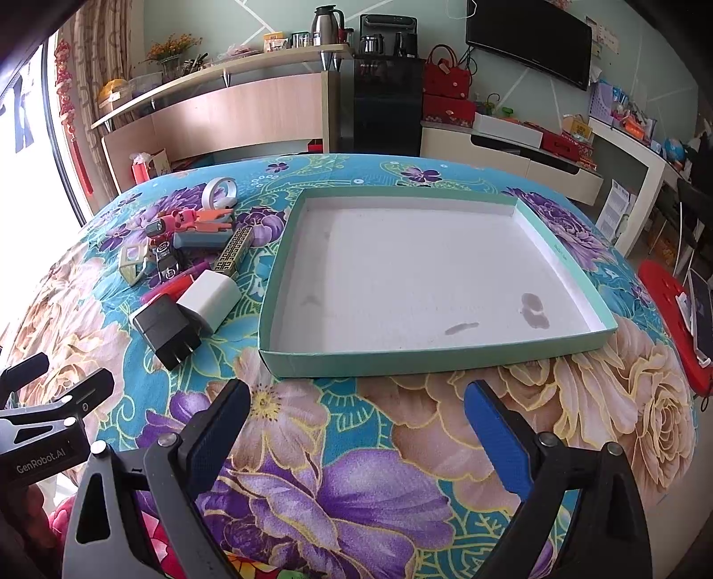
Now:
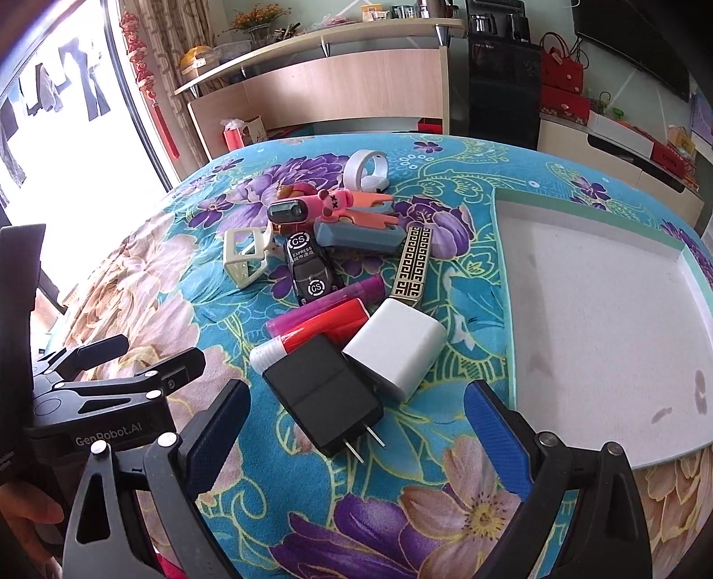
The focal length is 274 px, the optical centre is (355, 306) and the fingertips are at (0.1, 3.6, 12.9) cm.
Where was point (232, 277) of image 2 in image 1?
[126, 279]
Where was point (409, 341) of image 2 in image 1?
[209, 290]
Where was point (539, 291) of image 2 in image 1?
[325, 255]
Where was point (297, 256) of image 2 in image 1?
[160, 256]
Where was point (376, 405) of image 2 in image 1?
[188, 329]
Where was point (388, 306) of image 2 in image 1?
[203, 274]
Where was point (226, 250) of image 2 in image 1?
[120, 261]
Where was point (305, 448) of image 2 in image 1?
[157, 368]
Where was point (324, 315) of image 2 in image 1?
[169, 286]
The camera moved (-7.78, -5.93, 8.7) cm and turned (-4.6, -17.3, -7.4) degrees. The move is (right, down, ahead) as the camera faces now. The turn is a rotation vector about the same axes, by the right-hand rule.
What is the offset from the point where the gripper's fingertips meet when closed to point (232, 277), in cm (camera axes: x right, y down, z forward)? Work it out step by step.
In image 1: (126, 279)
Lens distortion: too large to triangulate
Depth: about 20.6 cm
Right of the camera: about -10.0 cm
Down from the camera: about -2.3 cm
From the fingertips = (right, down, depth) - fingertips = (-10.0, -2.3, 20.6) - (0.1, 3.6, 12.9) = (-10.1, -5.9, 7.7) cm
Between the fingers? no
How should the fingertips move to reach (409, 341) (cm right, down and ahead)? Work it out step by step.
In image 1: (209, 290)
Lens distortion: too large to triangulate
Depth: about 13.6 cm
Right of the camera = (x - centre x) * depth / focal length = (409 - 355) * 13.6 / 274 = 2.7 cm
Down from the camera = (y - centre y) * depth / focal length = (341 - 306) * 13.6 / 274 = 1.7 cm
From the fingertips = (right, down, depth) - fingertips = (2.7, 1.7, 13.6) - (0.1, 3.6, 12.9) = (2.6, -1.9, 0.7) cm
Between the fingers? maybe
